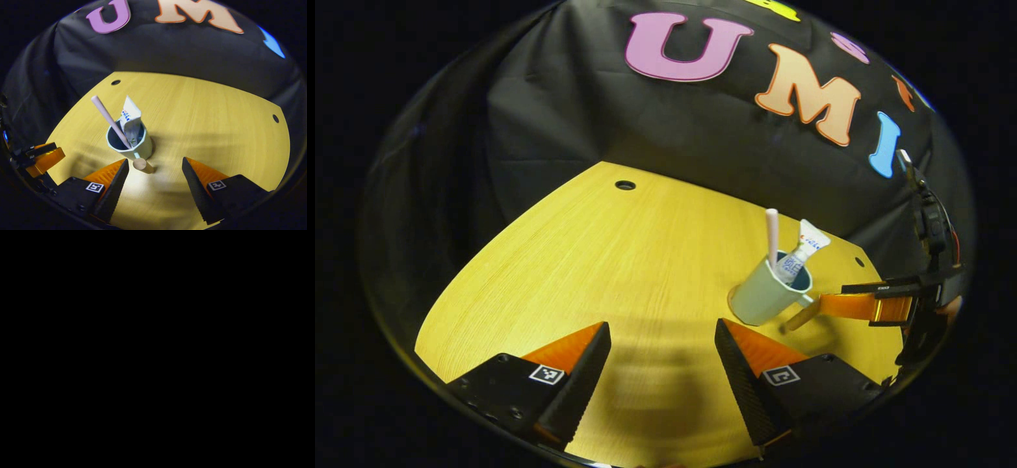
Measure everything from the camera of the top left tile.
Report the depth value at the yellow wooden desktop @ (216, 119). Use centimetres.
I'd estimate 28.9 centimetres.

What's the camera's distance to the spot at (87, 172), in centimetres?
Approximately 21.2 centimetres.

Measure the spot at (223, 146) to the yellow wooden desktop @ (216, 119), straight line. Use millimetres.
About 104 millimetres, straight-line.

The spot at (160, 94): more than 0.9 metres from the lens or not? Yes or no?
no

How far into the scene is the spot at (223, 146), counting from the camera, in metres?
Somewhere near 0.228 metres.

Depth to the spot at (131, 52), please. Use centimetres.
Somewhere near 35.2 centimetres.

